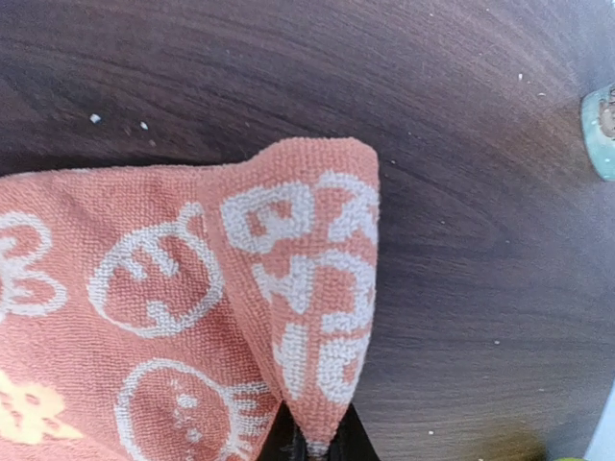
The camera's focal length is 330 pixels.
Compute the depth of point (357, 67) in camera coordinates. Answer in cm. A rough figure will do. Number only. 13
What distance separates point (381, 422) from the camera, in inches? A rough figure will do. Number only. 5
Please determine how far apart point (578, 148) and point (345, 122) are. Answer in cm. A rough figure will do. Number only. 19
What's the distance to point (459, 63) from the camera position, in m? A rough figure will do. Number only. 0.15
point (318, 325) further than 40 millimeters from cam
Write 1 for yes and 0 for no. 1
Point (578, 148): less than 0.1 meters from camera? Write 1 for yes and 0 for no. 0
